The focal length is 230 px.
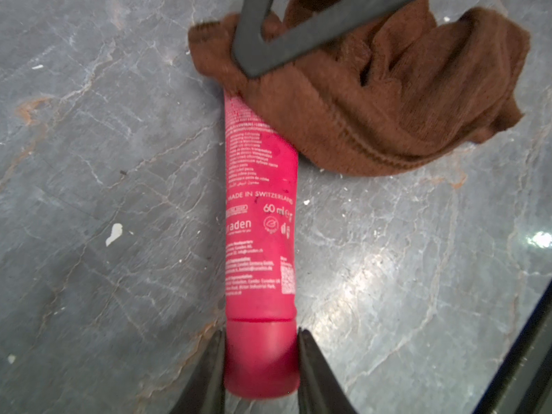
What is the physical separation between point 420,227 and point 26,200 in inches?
8.55

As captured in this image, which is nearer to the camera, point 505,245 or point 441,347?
point 441,347

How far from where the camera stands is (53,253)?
0.107 meters

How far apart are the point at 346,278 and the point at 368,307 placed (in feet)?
0.060

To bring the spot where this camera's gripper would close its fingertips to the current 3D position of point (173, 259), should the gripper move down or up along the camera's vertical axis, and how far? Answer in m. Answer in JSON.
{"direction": "up", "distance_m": 0.026}

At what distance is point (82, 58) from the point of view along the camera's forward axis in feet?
0.430

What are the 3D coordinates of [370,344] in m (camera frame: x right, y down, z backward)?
(0.049, 0.068, -0.125)

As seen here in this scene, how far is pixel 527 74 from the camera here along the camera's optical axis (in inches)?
7.35

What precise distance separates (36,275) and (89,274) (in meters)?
0.024

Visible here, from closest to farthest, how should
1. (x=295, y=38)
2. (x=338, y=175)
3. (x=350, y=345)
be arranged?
(x=295, y=38), (x=350, y=345), (x=338, y=175)

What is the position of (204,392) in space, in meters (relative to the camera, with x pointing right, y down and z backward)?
(-0.020, 0.048, -0.062)

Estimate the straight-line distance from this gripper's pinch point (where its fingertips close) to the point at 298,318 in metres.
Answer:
0.032

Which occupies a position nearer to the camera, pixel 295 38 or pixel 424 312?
pixel 295 38

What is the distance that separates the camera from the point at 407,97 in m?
0.135

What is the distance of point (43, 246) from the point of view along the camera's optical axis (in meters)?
0.107

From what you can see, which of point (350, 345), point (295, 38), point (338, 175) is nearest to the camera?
point (295, 38)

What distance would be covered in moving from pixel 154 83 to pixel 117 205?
0.236 feet

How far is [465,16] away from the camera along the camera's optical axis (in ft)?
0.429

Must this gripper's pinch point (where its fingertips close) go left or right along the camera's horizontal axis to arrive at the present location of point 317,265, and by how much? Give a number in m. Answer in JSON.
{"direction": "right", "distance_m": 0.029}

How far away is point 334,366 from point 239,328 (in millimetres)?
67

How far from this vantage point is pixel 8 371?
9.4 cm

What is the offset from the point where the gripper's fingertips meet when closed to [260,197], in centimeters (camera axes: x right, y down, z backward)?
(0.0, -5.5, -0.2)

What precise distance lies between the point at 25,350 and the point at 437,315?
207 millimetres

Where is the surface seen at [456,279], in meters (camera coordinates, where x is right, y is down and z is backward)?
(0.104, 0.039, -0.141)

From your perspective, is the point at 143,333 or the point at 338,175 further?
the point at 338,175

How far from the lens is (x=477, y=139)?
6.43 inches

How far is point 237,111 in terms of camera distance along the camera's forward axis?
0.362 feet
